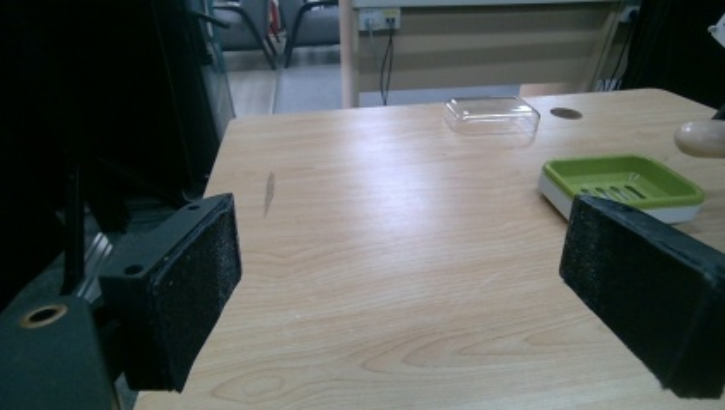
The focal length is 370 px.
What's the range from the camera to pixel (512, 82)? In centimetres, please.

about 173.7 centimetres

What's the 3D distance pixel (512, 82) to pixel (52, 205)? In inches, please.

about 74.5 inches

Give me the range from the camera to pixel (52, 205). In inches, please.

about 47.6 inches

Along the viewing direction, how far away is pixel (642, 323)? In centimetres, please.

about 7.6 centimetres

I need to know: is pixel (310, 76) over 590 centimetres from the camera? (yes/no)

no

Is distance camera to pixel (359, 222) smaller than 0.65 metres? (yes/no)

yes

